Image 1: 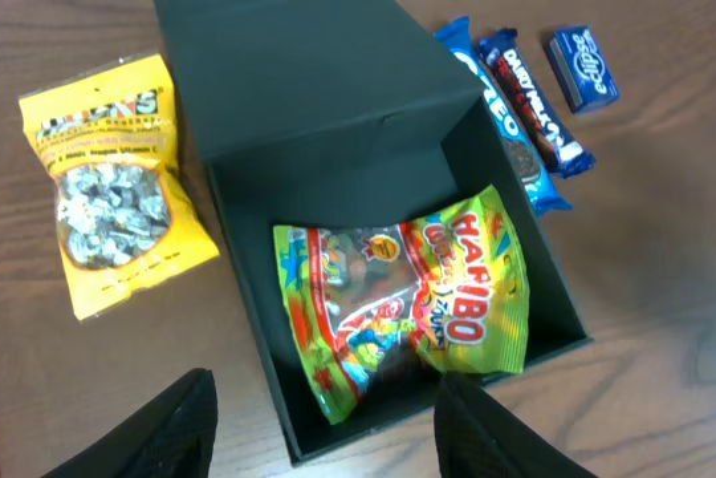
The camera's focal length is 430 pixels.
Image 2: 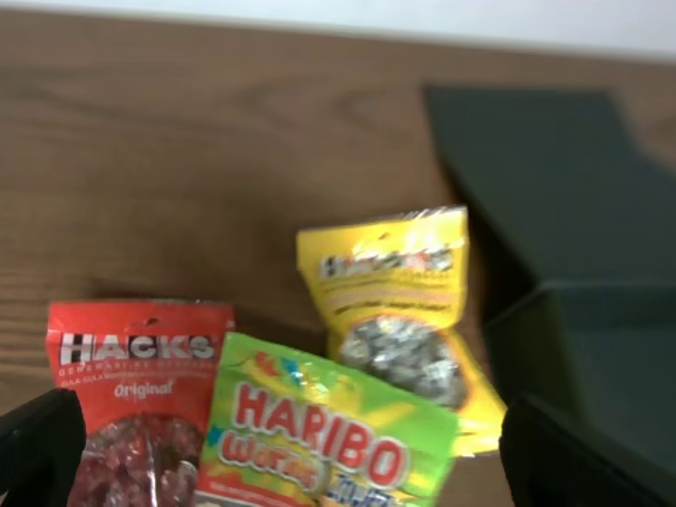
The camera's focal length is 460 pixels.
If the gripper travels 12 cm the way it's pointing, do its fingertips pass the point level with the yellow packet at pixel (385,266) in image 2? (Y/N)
N

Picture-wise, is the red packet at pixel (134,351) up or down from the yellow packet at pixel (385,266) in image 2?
down

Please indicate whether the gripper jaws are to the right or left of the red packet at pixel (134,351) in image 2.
right

